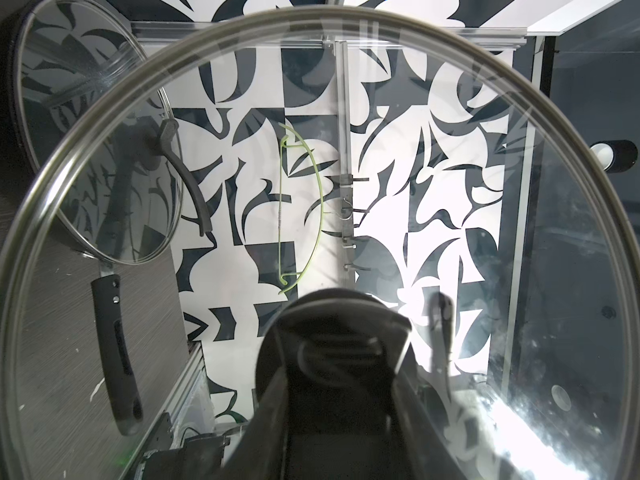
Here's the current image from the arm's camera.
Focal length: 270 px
Input: I need to know: is point <225, 212> over 40 centimeters from the camera?
Output: yes
Input: How far does the camera sit from point <629, 323>? In cm, please. A rough figure will do. Tell me briefly.
Output: It's 11 centimeters away.
Input: How far back from the lens is point <373, 106>? In cm, please. A rough figure will do. Tell me briefly.
Output: The camera is 68 centimeters from point <373, 106>.
